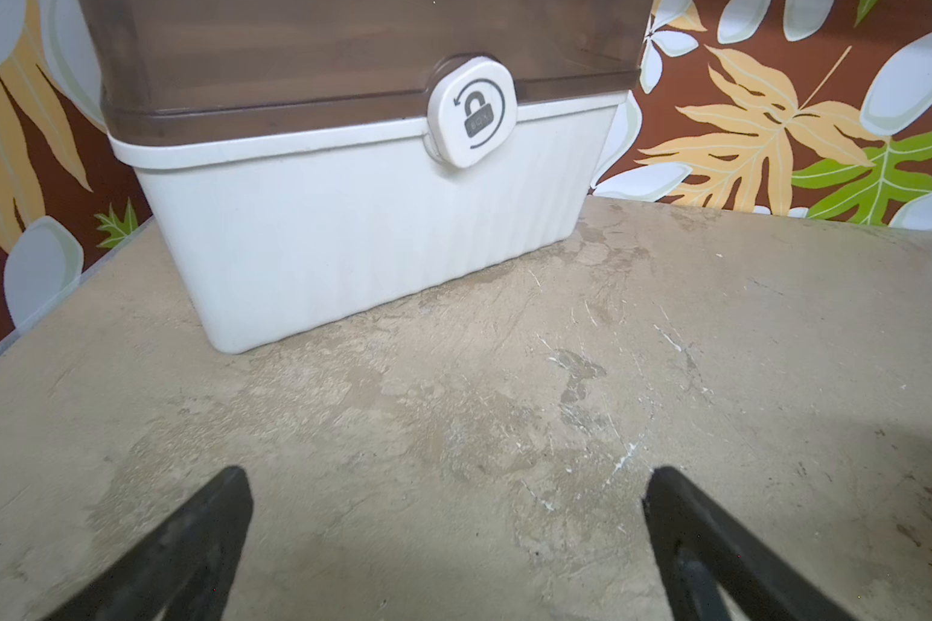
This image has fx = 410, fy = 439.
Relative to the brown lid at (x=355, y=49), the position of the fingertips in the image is lower.
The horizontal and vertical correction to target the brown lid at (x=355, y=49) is 1.7 inches left and 3.4 inches up.
